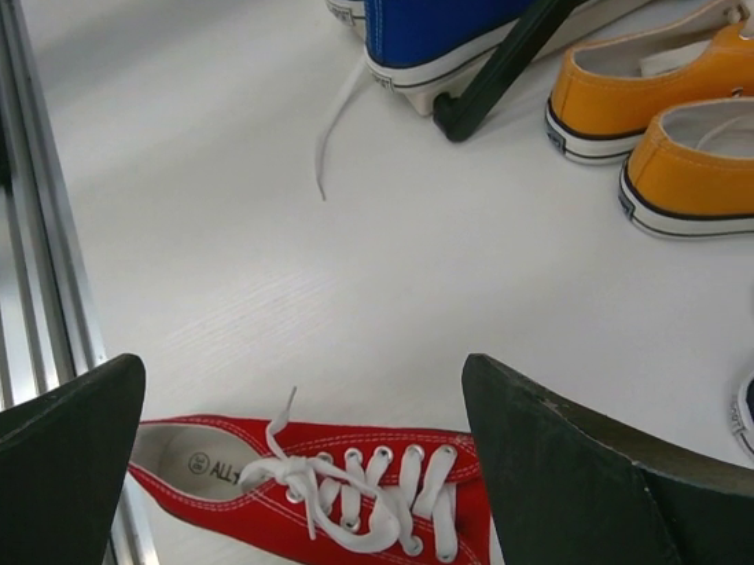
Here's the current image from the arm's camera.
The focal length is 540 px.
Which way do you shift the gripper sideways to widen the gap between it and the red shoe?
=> left
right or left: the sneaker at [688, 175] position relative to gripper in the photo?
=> right
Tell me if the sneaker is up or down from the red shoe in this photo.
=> up
